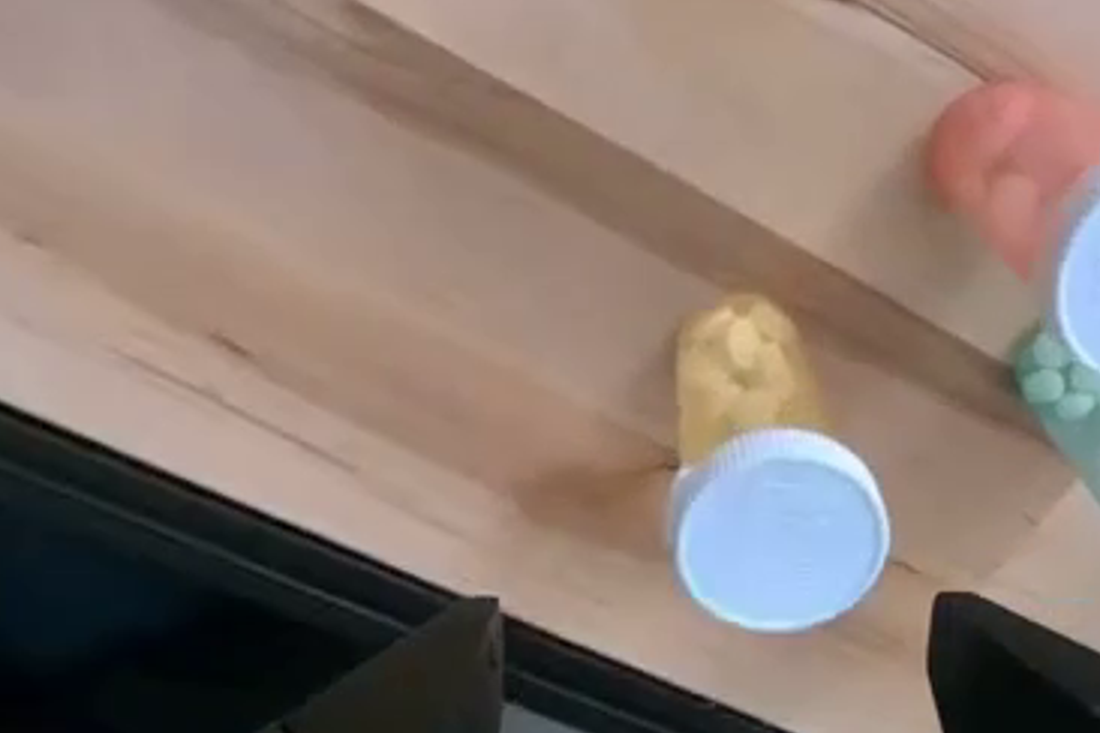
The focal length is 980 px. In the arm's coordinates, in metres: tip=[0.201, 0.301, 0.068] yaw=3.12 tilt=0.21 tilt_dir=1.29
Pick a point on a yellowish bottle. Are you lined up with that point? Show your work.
Yellowish bottle: at (776, 515)
Where the gripper would land: (729, 544)
Gap right in the image: about 0.006 m
Gap up in the image: about 0.004 m
Image right, in the arm's axes = (cos(yaw), sin(yaw)) = (cos(3.12), sin(3.12)) = (-1.000, 0.022)
Image up, in the arm's axes = (-sin(yaw), cos(yaw)) = (-0.022, -1.000)
Move = gap right * image right + gap up * image up = 0.006 * (-1.000, 0.022) + 0.004 * (-0.022, -1.000) = (-0.006, -0.004) m
Target = tip + move = (0.201, 0.301) + (-0.006, -0.004) = (0.195, 0.297) m
Distance to move = sqrt((-0.006)^2 + (-0.004)^2) = 0.007 m
Lined up (within 0.02 m)? 0.007 < 0.02, so yes
